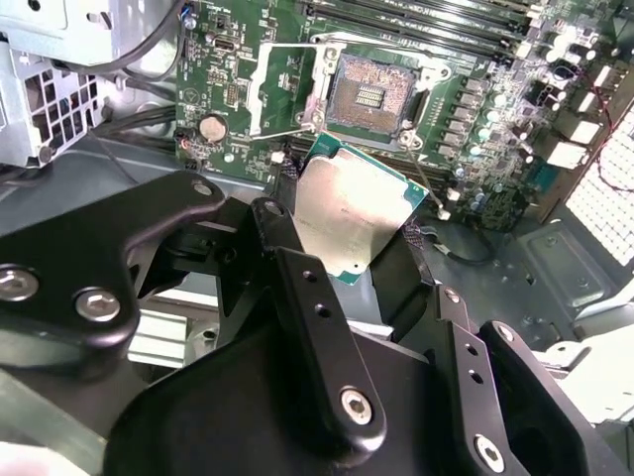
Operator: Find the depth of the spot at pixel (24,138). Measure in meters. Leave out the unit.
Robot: 0.236
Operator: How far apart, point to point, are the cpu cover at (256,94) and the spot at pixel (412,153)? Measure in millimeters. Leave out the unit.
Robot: 131
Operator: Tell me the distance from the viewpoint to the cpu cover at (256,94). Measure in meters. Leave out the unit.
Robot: 0.295
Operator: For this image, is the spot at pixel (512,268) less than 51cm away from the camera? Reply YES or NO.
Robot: YES
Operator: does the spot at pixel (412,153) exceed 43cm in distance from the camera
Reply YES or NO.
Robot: NO
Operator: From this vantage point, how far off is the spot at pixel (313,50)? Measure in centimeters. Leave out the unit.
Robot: 27.5
